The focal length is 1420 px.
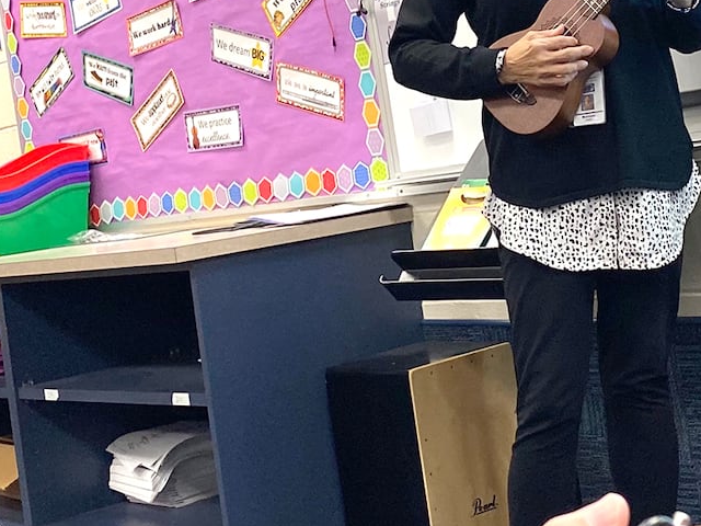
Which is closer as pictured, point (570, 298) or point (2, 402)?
point (570, 298)

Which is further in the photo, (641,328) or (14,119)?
(14,119)

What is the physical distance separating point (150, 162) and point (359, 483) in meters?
1.36

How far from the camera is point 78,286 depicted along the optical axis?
3723mm

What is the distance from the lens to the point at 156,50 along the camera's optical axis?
397 centimetres

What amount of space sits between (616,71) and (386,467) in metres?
1.06

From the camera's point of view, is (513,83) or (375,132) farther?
(375,132)

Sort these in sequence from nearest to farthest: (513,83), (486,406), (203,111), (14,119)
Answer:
(513,83) < (486,406) < (203,111) < (14,119)

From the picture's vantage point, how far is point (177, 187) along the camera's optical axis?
13.0 ft

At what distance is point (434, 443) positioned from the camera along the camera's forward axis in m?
2.96

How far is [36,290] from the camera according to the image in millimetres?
3627

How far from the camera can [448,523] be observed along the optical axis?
295 centimetres

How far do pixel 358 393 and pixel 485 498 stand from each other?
0.35 m

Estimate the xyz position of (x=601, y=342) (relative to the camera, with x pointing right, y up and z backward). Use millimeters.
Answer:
(444, -140, -2532)

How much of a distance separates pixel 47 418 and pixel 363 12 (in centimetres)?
131

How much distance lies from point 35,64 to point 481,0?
2.27 metres

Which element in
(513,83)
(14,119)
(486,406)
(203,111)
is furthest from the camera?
(14,119)

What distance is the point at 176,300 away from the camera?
3.88 meters

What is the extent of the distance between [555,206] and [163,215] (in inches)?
71.3

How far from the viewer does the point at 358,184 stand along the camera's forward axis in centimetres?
344

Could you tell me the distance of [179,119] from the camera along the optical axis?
393cm

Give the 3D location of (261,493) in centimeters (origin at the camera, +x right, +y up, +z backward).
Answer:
(-19, -49, -305)

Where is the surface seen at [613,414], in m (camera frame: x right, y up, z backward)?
(0.46, -0.27, -2.51)
